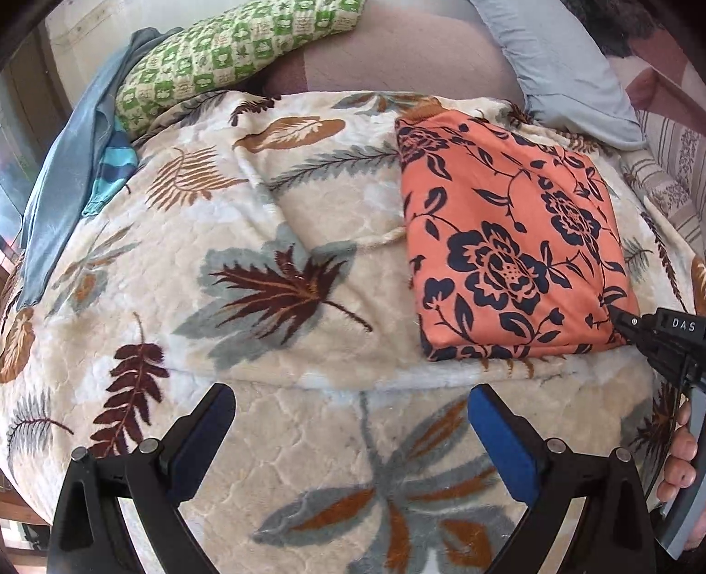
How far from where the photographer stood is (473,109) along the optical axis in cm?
36.0

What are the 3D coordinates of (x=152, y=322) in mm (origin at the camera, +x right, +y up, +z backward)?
(-164, -26, -187)

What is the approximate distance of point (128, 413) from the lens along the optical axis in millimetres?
141

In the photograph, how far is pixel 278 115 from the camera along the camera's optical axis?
40.0cm

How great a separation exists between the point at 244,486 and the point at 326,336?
0.111 m

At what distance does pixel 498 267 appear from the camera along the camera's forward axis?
6.62 inches

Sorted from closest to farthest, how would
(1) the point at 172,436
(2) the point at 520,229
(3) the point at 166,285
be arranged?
(1) the point at 172,436 < (2) the point at 520,229 < (3) the point at 166,285

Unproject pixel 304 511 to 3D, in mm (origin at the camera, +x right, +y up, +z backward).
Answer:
(-27, -124, -119)

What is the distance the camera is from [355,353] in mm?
172

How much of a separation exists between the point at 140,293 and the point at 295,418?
0.608 ft

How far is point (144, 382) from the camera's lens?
0.156 metres

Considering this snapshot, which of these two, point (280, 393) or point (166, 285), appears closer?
point (280, 393)

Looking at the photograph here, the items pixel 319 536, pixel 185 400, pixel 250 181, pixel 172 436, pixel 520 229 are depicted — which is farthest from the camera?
pixel 250 181

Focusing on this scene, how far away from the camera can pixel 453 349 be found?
0.158 metres

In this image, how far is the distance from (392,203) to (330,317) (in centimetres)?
13.7

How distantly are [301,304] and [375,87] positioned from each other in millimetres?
495

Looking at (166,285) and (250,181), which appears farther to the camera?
(250,181)

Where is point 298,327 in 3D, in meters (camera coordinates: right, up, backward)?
(-0.037, -0.027, -0.187)

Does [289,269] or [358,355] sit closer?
[358,355]

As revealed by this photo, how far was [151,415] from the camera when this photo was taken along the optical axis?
0.469 ft

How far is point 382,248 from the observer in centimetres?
23.2

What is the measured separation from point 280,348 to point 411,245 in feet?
0.373

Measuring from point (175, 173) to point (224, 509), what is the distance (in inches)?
15.43
